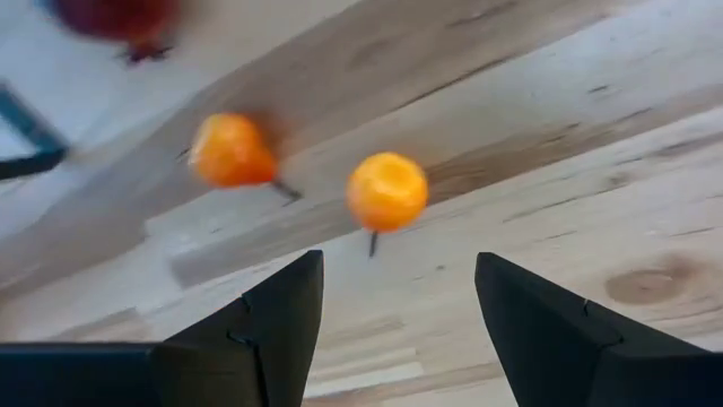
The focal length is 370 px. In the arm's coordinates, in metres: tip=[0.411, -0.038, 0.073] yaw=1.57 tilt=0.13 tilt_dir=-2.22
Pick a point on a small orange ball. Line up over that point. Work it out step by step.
Small orange ball: at (388, 190)
Spot straight below the gripper: (399, 231)
Offset right in the picture ≈ -0.004 m
Offset up in the picture ≈ 0.017 m
Picture right, in the arm's axes = (cos(yaw), sin(yaw)) = (cos(1.57), sin(1.57)) = (0.001, 1.000)
Picture up, in the arm's axes = (-sin(yaw), cos(yaw)) = (-1.000, 0.001)
Move = offset right × picture right + offset up × picture up = -0.004 × (0.001, 1.000) + 0.017 × (-1.000, 0.001) = (-0.017, -0.004) m
Goal = tip + move = (0.411, -0.038) + (-0.017, -0.004) = (0.394, -0.042) m
Length of the move = √((-0.017)² + (-0.004)²) = 0.017 m
Lined up to begin with (within 0.02 m)? 0.017 < 0.02, so yes
